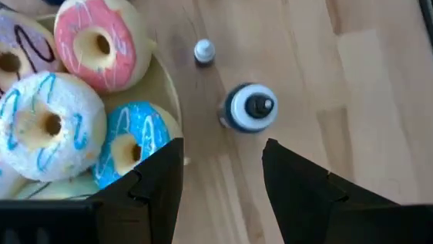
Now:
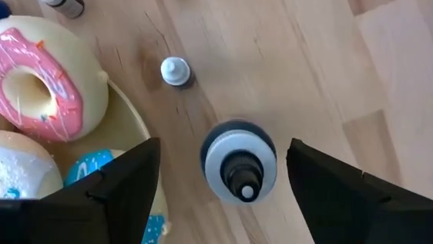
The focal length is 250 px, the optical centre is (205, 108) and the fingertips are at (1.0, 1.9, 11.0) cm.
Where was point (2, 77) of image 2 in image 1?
[77, 32]
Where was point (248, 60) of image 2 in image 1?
[254, 54]
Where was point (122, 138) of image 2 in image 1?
[157, 95]
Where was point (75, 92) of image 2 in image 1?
[133, 52]
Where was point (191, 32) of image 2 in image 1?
[215, 26]
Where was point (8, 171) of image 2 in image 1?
[75, 100]
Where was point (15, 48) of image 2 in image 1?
[98, 12]
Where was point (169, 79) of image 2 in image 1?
[201, 55]
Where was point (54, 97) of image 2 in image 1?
[114, 53]
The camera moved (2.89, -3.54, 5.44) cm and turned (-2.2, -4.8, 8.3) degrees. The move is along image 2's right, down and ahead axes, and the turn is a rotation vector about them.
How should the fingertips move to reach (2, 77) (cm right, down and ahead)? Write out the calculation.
Same point in image 1: (77, 32)
Lens distortion: small
Without the rotation = (77, 32) rotated by (2.2, 4.8, -8.3) degrees = (91, 42)
Disparity in x = 91 − 2 = 89 px
Pixels from centre = 91 − 205 = -114 px
Depth = (focal length × move right − pixels from centre × move ahead) ÷ disparity = (250 × 2.89 − (-114) × 5.44) ÷ 89 = (722.5 − (-620.16)) ÷ 89 = 1342.66 ÷ 89 = 15.1 cm
Right of the camera = (x − centre x) × depth ÷ focal length = (2 − 205) × 15.1 ÷ 250 = -12.3 cm
Down from the camera = (y − centre y) × depth ÷ focal length = (77 − 108) × 15.1 ÷ 250 = -1.9 cm
From the fingertips = (right, down, depth) − fingertips = (-12.3, -1.9, 15.1) − (1.0, 1.9, 11.0) = (-13.3, -3.8, 4.1) cm
If I closed now, would that point be between the fingertips? no
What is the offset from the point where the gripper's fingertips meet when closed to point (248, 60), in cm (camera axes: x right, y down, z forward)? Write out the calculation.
Same point in image 1: (254, 54)
Lens distortion: small
Without the rotation = (254, 54) rotated by (2.2, 4.8, -8.3) degrees = (267, 34)
Disparity in y = 34 − 60 = -26 px
Pixels from centre = 34 − 108 = -74 px
Depth = (focal length × move down − pixels from centre × move ahead) ÷ disparity = (250 × (-3.54) − (-74) × 5.44) ÷ (-26) = (-885 − (-402.56)) ÷ (-26) = -482.44 ÷ (-26) = 18.6 cm
Right of the camera = (x − centre x) × depth ÷ focal length = (248 − 205) × 18.6 ÷ 250 = 3.2 cm
Down from the camera = (y − centre y) × depth ÷ focal length = (60 − 108) × 18.6 ÷ 250 = -3.6 cm
From the fingertips = (right, down, depth) − fingertips = (3.2, -3.6, 18.6) − (1.0, 1.9, 11.0) = (2.2, -5.5, 7.6) cm
If I closed now, would that point be between the fingertips? no
